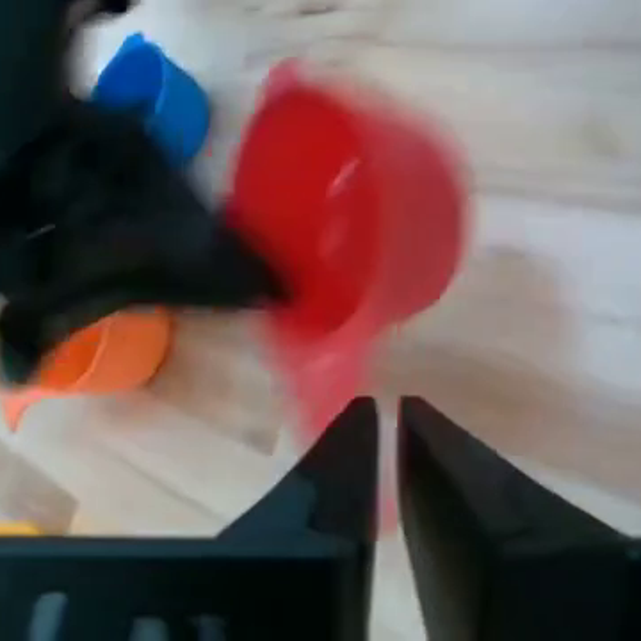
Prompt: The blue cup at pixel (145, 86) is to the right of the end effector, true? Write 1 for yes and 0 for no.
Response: 0

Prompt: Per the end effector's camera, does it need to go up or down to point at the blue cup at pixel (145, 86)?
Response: up

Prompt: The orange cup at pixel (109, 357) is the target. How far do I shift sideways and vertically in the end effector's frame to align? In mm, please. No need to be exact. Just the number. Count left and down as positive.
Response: 144, 82

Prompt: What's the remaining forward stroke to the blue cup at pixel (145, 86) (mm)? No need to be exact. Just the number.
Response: 324

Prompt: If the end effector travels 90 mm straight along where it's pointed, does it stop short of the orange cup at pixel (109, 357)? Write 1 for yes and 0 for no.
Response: 1

